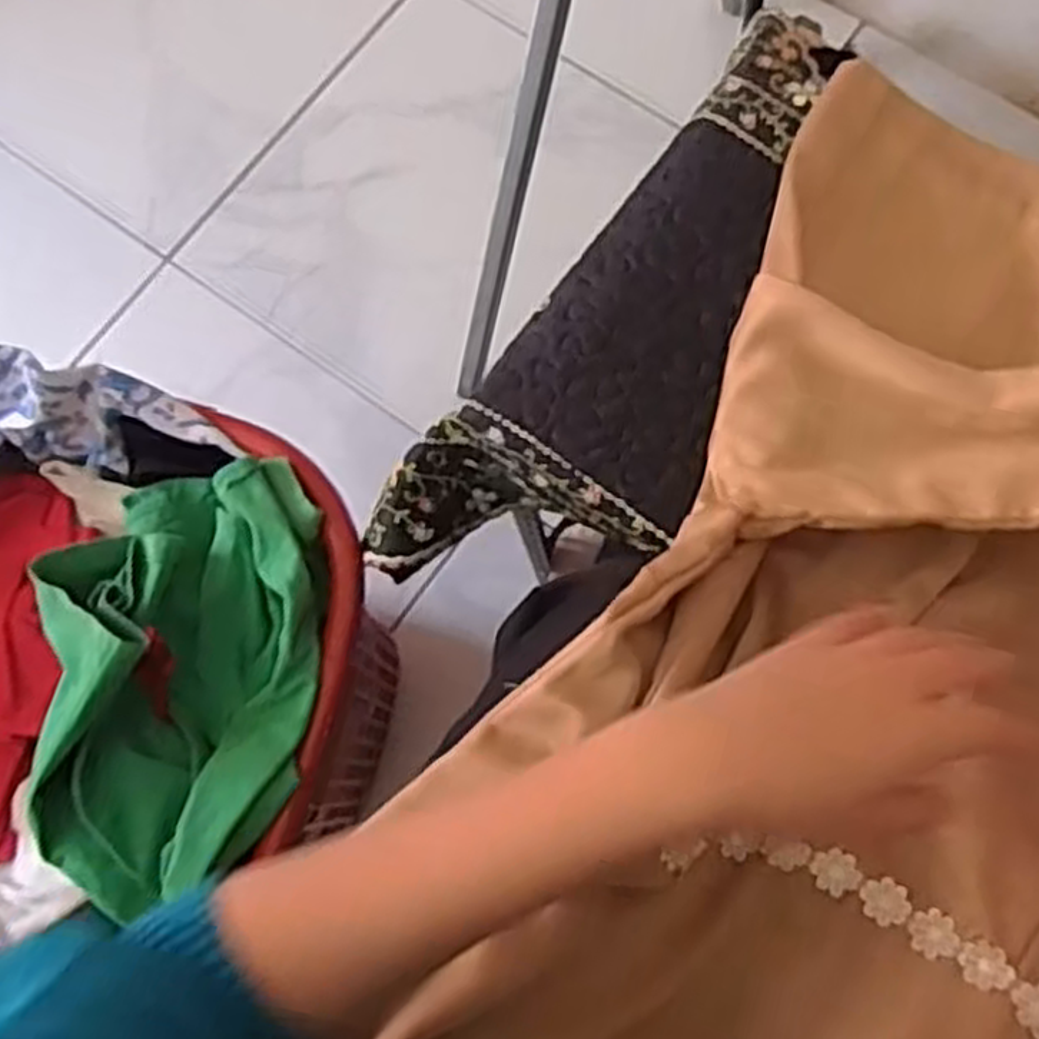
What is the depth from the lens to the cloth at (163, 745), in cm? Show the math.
Edge pixels: (166, 480), (157, 908)
Actual size across the line of sight ~ 28.0 cm
Apparent size = sqrt((166 - 157)**2 + (908 - 480)**2) = 428 px
Focal length ~ 1040 px
Distance = focal length * actual size / apparent size = 1040 * 28.0 / 428 = 68.0 cm
